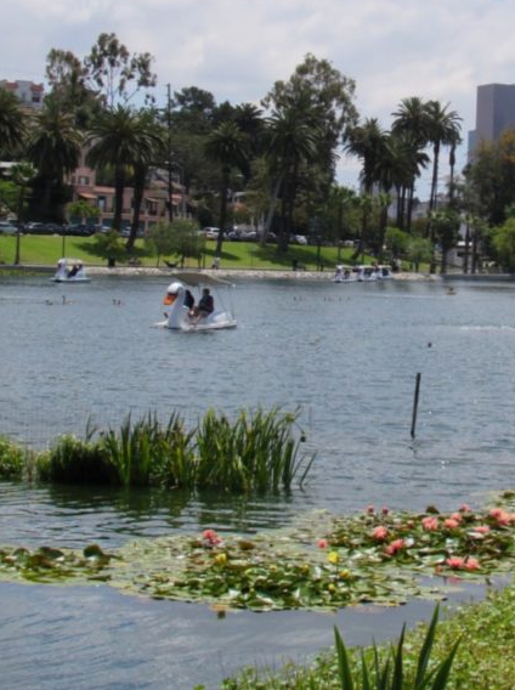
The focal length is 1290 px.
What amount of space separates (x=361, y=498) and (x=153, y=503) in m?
4.10

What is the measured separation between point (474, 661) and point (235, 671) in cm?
259

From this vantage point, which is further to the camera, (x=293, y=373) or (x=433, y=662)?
(x=293, y=373)

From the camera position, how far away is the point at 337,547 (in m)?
19.0

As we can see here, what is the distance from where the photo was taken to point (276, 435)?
2468cm

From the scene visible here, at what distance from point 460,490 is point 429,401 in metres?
16.9

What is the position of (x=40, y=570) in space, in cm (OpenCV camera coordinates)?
(-281, 293, 1729)

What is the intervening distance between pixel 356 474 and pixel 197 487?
4.71m

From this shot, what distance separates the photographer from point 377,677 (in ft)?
23.9

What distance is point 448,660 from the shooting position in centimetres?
660

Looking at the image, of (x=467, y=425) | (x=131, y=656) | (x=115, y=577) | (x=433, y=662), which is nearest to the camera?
(x=433, y=662)

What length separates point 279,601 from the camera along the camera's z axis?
15.7m

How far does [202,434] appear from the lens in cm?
2471

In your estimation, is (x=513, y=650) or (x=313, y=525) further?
(x=313, y=525)

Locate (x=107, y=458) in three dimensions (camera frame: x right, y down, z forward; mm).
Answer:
(-2757, 2087, 24272)

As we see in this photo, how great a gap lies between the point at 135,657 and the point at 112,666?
326 millimetres

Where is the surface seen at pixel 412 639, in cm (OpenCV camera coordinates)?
(153, 291, 1294)

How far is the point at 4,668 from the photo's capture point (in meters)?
13.7

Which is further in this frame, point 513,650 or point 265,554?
point 265,554

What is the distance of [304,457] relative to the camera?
28771 mm

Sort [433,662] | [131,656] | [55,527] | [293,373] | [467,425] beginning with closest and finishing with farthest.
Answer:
[433,662]
[131,656]
[55,527]
[467,425]
[293,373]

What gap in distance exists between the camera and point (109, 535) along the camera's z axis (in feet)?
67.0

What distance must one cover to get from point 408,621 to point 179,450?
957 cm
